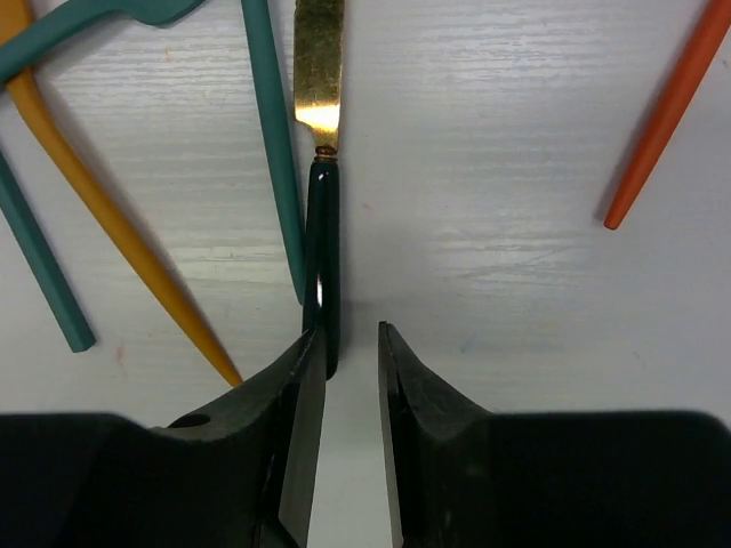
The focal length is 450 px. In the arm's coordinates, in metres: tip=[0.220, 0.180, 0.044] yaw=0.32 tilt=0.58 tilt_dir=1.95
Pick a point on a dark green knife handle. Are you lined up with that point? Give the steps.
Dark green knife handle: pixel (323, 194)
Where the gripper would land: (356, 311)
Error right in the picture ≈ -0.010 m
Error up in the picture ≈ 0.044 m
Picture right, in the arm's axes = (cos(yaw), sin(yaw)) = (cos(0.32), sin(0.32)) = (0.949, 0.315)
Picture up, in the arm's axes = (-sin(yaw), cos(yaw)) = (-0.315, 0.949)
Move = error right · picture right + error up · picture up = -0.010 · (0.949, 0.315) + 0.044 · (-0.315, 0.949) = (-0.023, 0.039) m
Target = tip + move = (0.220, 0.180) + (-0.023, 0.039) = (0.197, 0.219) m
Length of the move = √((-0.023)² + 0.039²) = 0.045 m
Lined up (within 0.02 m)? 0.045 ≥ 0.02, so no
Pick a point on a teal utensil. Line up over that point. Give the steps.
Teal utensil: pixel (34, 246)
Where the gripper would land: (356, 311)
Error right in the picture ≈ -0.115 m
Error up in the picture ≈ 0.028 m
Picture right, in the arm's axes = (cos(yaw), sin(yaw)) = (cos(0.32), sin(0.32)) = (0.949, 0.315)
Picture up, in the arm's axes = (-sin(yaw), cos(yaw)) = (-0.315, 0.949)
Move = error right · picture right + error up · picture up = -0.115 · (0.949, 0.315) + 0.028 · (-0.315, 0.949) = (-0.118, -0.010) m
Target = tip + move = (0.220, 0.180) + (-0.118, -0.010) = (0.102, 0.170) m
Length of the move = √((-0.118)² + (-0.010)²) = 0.118 m
Lined up already (within 0.02 m)? 0.118 ≥ 0.02, so no
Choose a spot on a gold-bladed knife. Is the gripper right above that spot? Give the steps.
Gold-bladed knife: pixel (326, 27)
Where the gripper would land: (356, 311)
Error right in the picture ≈ -0.006 m
Error up in the picture ≈ 0.095 m
Picture right, in the arm's axes = (cos(yaw), sin(yaw)) = (cos(0.32), sin(0.32)) = (0.949, 0.315)
Picture up, in the arm's axes = (-sin(yaw), cos(yaw)) = (-0.315, 0.949)
Move = error right · picture right + error up · picture up = -0.006 · (0.949, 0.315) + 0.095 · (-0.315, 0.949) = (-0.036, 0.088) m
Target = tip + move = (0.220, 0.180) + (-0.036, 0.088) = (0.184, 0.268) m
Length of the move = √((-0.036)² + 0.088²) = 0.095 m
Lined up (within 0.02 m)? 0.095 ≥ 0.02, so no
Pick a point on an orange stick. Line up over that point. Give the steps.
Orange stick: pixel (712, 27)
Where the gripper would land: (356, 311)
Error right in the picture ≈ 0.108 m
Error up in the picture ≈ 0.092 m
Picture right, in the arm's axes = (cos(yaw), sin(yaw)) = (cos(0.32), sin(0.32)) = (0.949, 0.315)
Picture up, in the arm's axes = (-sin(yaw), cos(yaw)) = (-0.315, 0.949)
Move = error right · picture right + error up · picture up = 0.108 · (0.949, 0.315) + 0.092 · (-0.315, 0.949) = (0.074, 0.121) m
Target = tip + move = (0.220, 0.180) + (0.074, 0.121) = (0.294, 0.301) m
Length of the move = √(0.074² + 0.121²) = 0.142 m
Lined up already (within 0.02 m)? 0.142 ≥ 0.02, so no
